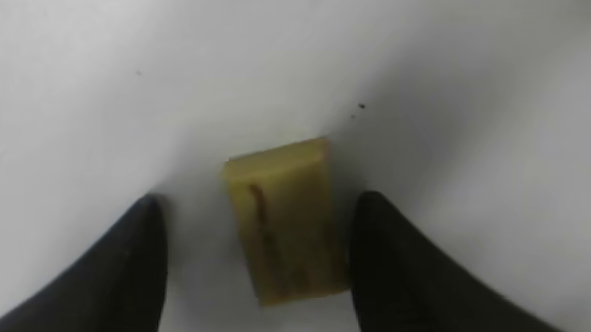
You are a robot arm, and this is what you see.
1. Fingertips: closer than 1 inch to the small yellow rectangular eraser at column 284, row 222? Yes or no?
Yes.
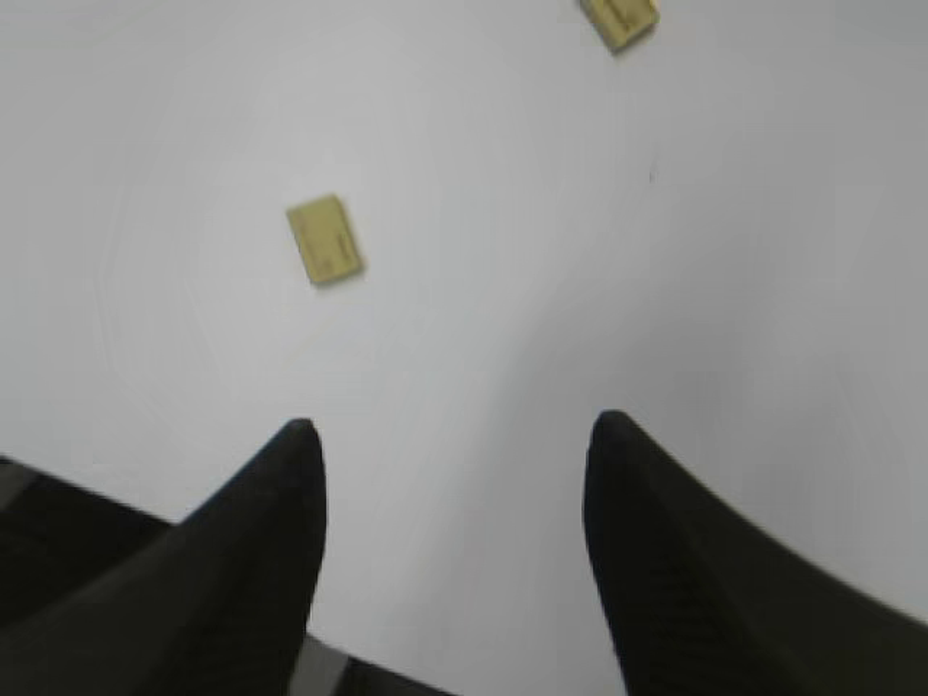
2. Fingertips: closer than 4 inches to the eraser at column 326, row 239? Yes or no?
No.
